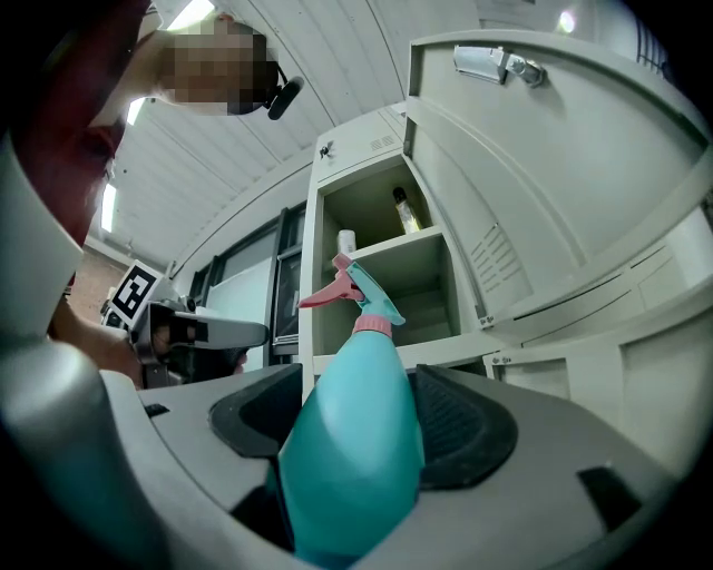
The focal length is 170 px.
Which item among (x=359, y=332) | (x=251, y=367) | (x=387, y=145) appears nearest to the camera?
(x=359, y=332)

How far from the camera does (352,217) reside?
0.548 meters

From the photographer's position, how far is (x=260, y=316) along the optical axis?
1439mm

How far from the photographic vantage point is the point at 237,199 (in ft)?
6.088

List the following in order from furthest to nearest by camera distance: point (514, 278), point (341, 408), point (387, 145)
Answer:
1. point (387, 145)
2. point (514, 278)
3. point (341, 408)

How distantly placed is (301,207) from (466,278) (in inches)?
80.52

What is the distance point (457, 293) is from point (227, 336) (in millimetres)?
405

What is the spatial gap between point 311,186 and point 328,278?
28.8cm

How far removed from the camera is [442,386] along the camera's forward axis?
6.0 cm

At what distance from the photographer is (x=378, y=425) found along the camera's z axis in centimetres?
5.7

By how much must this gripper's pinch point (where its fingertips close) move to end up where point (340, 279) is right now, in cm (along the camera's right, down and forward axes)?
(-0.6, -5.6, 2.1)

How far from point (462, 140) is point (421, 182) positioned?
0.143 m

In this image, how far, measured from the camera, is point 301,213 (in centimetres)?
190.7

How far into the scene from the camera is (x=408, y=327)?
59.7 cm

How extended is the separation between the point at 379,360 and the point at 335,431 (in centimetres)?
4.2

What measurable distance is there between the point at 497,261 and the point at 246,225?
261.5 cm

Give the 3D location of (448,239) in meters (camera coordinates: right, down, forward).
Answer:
(0.139, -0.067, 0.235)

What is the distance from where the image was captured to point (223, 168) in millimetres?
1462

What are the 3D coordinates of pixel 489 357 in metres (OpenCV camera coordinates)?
(0.154, 0.087, 0.157)

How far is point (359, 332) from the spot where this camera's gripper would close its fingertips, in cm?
2.2

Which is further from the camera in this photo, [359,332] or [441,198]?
[441,198]

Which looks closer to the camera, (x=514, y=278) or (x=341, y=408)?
(x=341, y=408)

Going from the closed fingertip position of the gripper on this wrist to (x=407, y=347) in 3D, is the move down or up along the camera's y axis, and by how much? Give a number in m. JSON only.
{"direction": "down", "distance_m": 0.031}

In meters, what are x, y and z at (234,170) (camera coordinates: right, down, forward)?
(-1.496, -1.368, 1.539)

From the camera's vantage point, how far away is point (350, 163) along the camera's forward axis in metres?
0.416

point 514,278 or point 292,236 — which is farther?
point 292,236

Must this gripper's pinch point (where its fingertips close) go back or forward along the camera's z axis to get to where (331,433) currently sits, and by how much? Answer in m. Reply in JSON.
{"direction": "back", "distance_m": 0.052}
